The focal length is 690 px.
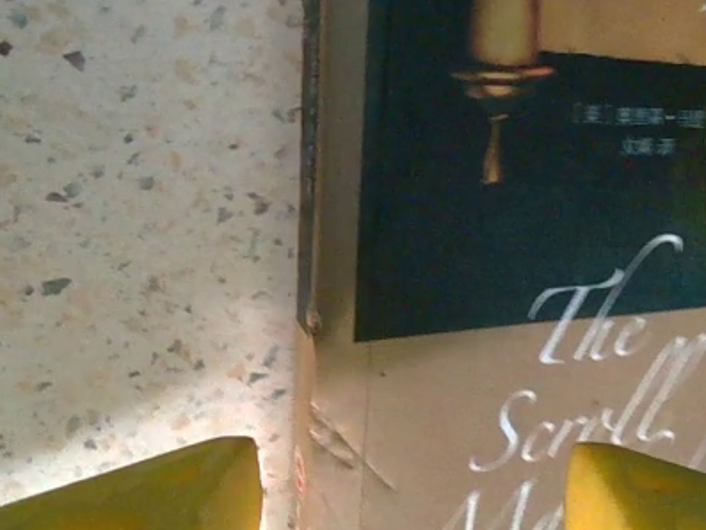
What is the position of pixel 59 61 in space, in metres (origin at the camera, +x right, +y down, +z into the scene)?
(-0.039, -0.027, 0.092)

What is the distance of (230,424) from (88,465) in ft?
0.070

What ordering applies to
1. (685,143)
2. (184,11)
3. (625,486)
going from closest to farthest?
(625,486) → (184,11) → (685,143)

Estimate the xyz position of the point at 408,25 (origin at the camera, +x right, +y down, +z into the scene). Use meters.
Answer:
(0.008, -0.035, 0.100)

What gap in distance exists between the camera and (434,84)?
10.3 centimetres

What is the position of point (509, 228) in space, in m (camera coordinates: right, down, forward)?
(0.027, -0.006, 0.116)

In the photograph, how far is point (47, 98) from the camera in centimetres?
9.3

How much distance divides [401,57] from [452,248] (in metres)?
0.032

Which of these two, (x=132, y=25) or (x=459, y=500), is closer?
(x=132, y=25)

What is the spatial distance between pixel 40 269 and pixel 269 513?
5.6 centimetres

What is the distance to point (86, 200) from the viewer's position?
9.8cm

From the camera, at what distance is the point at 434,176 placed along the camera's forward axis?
0.108m

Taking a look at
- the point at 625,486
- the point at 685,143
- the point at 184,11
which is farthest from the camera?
the point at 685,143

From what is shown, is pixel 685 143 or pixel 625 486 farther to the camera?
pixel 685 143

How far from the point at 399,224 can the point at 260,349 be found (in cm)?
3.0

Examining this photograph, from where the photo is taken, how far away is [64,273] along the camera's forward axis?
0.326 feet

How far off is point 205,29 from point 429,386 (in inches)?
2.69

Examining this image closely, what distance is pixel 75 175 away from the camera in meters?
0.097

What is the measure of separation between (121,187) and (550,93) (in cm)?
6.7

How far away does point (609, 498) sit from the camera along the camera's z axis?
0.075m

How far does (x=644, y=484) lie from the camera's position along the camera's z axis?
0.249 feet

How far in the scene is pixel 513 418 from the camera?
0.129 m
